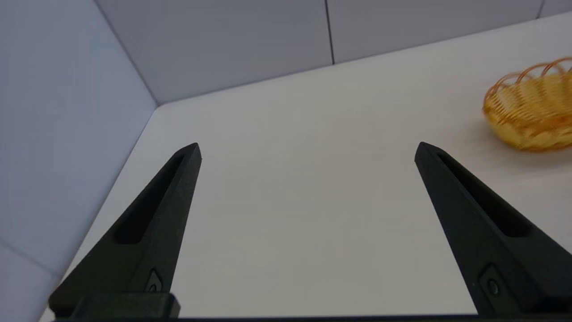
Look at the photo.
Using depth, how far is pixel x=299, y=201 from pixel x=414, y=96? Answer in cm.
27.1 cm
How far away from the viewer does pixel x=401, y=27 sit? Answer in cm.
57.4 cm
camera-to-pixel x=212, y=63 minus camera-to-pixel x=299, y=201? Answer in cm.
24.6 cm
Need the closer of pixel x=414, y=96 and pixel x=431, y=280 to the camera.
Pixel x=431, y=280
Tell me how far into the scene pixel x=211, y=201 sits, measured from the camera. Answer in cm.
40.4 cm
Compute the depth of pixel x=66, y=40 in camera coordinates. Answer in cm.
45.6 cm
